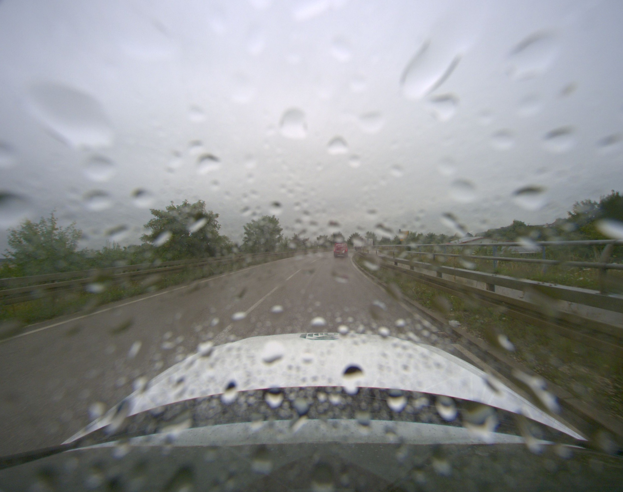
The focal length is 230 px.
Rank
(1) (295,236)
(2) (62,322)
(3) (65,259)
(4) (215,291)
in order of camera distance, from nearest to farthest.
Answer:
(2) (62,322), (4) (215,291), (3) (65,259), (1) (295,236)

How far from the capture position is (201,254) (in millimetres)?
18817

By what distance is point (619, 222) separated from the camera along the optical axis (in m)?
22.5

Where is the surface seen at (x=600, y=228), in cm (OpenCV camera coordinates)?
(2904, -168, 2382)

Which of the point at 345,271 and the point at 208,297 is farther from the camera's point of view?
the point at 345,271

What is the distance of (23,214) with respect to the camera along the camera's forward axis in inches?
380

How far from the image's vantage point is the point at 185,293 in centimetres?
763

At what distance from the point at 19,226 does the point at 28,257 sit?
1.32 metres

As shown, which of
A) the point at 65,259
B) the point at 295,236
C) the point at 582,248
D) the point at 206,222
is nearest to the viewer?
the point at 65,259

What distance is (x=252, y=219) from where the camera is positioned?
33723 millimetres

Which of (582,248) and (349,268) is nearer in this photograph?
(349,268)

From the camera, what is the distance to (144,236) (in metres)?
16.6

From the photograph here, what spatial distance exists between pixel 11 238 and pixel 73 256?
8.47ft

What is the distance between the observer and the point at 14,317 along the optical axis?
474cm

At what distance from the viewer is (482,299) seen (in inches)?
163

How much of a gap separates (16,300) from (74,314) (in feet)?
3.15

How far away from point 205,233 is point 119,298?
36.1 feet

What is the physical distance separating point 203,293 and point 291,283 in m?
3.22

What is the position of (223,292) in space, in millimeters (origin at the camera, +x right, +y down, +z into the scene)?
(-3125, 1587, 7897)

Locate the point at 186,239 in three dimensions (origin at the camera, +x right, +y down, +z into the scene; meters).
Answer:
(-9.52, -0.34, 17.12)

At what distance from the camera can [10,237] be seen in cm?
930

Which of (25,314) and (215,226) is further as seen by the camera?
(215,226)

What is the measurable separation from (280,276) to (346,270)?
4751 mm
